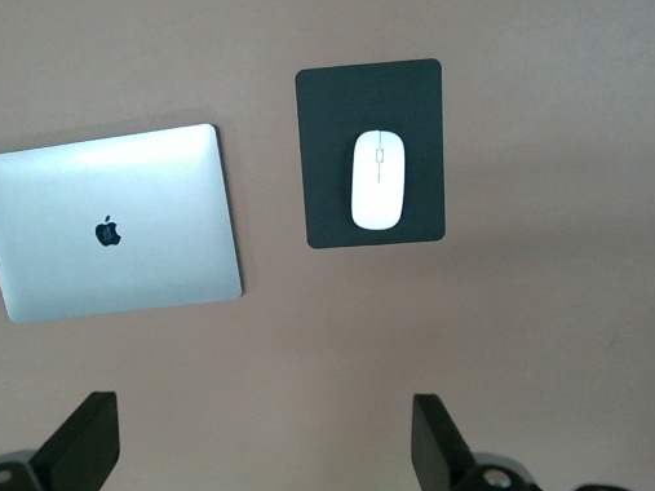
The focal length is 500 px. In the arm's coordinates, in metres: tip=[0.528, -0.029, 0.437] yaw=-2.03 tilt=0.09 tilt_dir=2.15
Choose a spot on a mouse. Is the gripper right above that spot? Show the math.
Mouse: pixel (379, 160)
Going straight down, the gripper lands at: (304, 220)
Error right in the image ≈ 0.084 m
Error up in the image ≈ 0.071 m
Image right, in the arm's axes = (cos(yaw), sin(yaw)) = (cos(-2.03), sin(-2.03)) = (-0.443, -0.896)
Image up, in the arm's axes = (-sin(yaw), cos(yaw)) = (0.896, -0.443)
Move = error right × image right + error up × image up = 0.084 × (-0.443, -0.896) + 0.071 × (0.896, -0.443) = (0.026, -0.107) m
New position = tip + move = (0.528, -0.029) + (0.026, -0.107) = (0.554, -0.136) m
Distance to move = √(0.026² + (-0.107)²) = 0.110 m
Lined up (within 0.02 m)? 0.110 ≥ 0.02, so no
